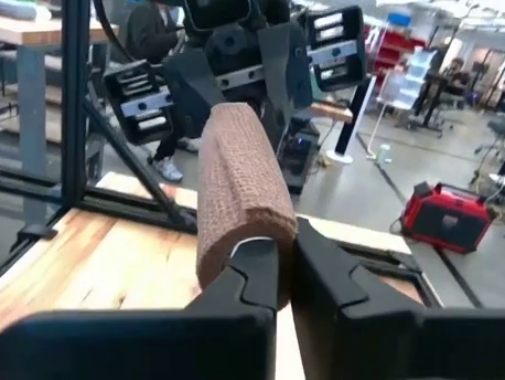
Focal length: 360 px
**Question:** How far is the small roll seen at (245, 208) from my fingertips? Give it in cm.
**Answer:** 2cm

